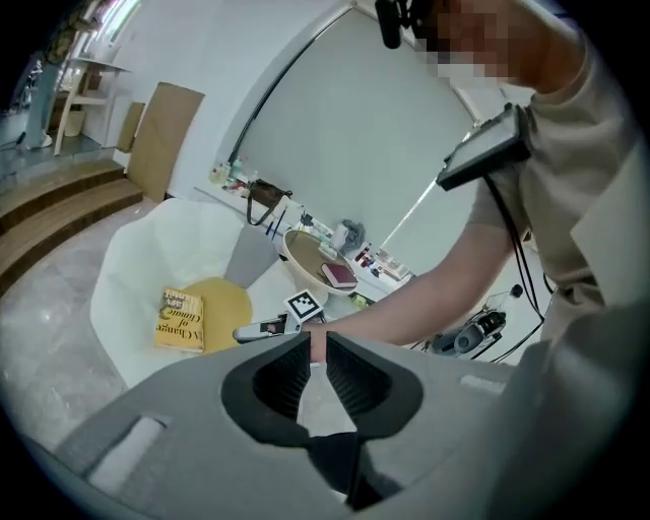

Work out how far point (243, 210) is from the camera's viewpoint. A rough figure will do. 111 cm
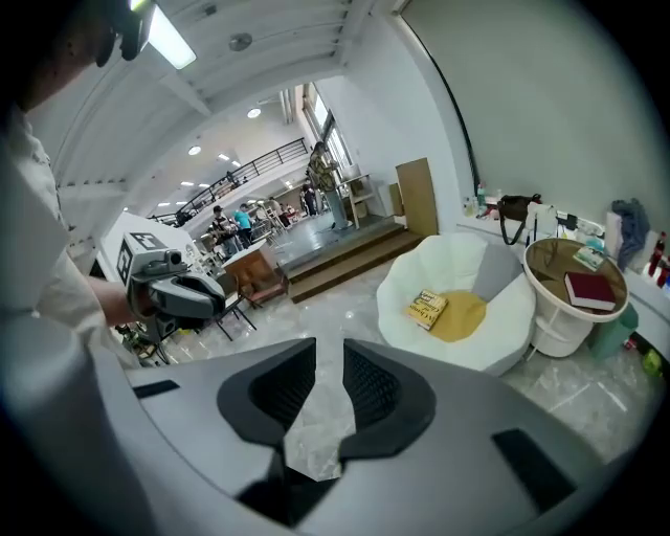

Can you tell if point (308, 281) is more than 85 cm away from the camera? yes
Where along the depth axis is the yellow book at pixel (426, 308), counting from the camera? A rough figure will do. 78 cm
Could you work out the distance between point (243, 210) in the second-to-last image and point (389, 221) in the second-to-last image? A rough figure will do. 136 cm
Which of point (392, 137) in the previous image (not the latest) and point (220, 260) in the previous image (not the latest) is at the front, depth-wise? point (220, 260) in the previous image (not the latest)
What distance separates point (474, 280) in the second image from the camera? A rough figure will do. 77 cm
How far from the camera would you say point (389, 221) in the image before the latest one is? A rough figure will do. 148 cm
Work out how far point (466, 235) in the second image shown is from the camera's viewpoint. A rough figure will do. 83 cm
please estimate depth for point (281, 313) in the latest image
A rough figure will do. 176 cm
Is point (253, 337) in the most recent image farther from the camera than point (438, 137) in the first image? yes
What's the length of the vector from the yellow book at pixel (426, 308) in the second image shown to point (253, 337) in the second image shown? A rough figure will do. 169 cm
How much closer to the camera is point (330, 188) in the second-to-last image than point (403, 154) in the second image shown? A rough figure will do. 29 cm
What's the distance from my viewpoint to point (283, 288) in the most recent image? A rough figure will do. 214 cm
